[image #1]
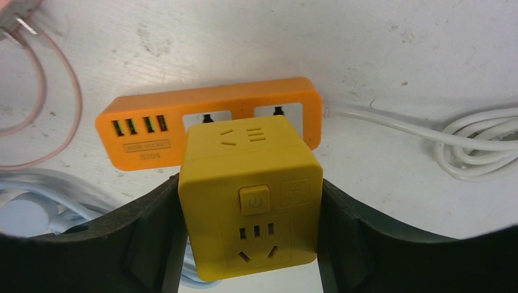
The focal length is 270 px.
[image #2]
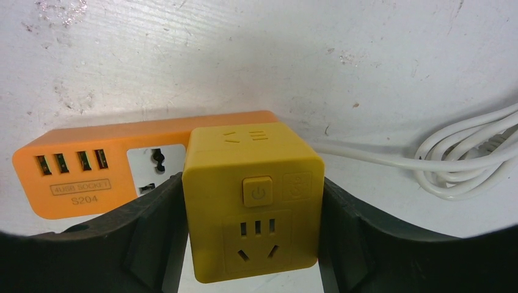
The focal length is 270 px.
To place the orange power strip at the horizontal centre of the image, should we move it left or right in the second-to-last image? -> Right.
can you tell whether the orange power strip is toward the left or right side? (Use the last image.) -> Left.
